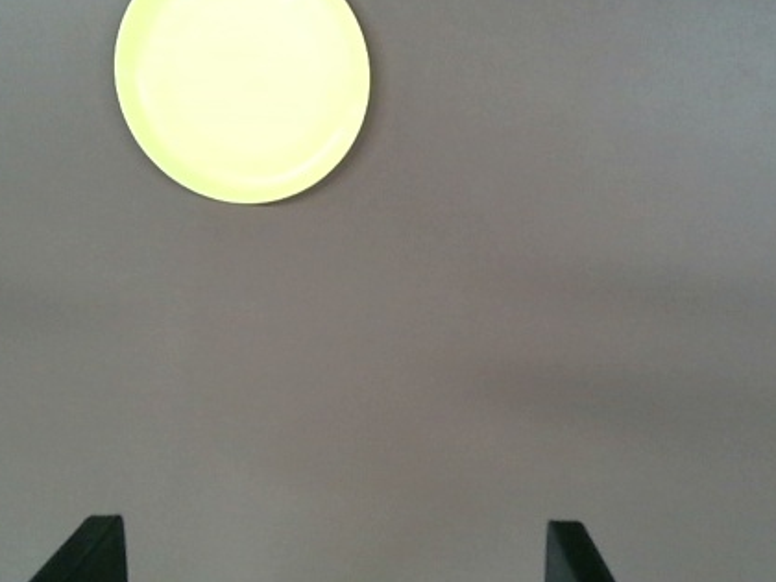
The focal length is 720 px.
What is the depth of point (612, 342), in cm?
60.0
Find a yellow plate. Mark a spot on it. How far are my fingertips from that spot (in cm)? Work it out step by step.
Where the fingertips would meet: at (343, 538), depth ~ 16.4 cm
Yellow plate: at (241, 45), depth ~ 53.0 cm
Ahead = object depth - fingertip depth = 53.0 - 16.4 = 36.6 cm
Right of the fingertips ~ -10.0 cm
Down from the fingertips ~ -23.3 cm
Straight-line distance = sqrt(ahead**2 + right**2 + down**2) = sqrt(36.6**2 + (-10.0)**2 + (-23.3)**2) = 44.5 cm
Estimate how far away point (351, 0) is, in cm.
52.5
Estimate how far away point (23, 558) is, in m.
0.646
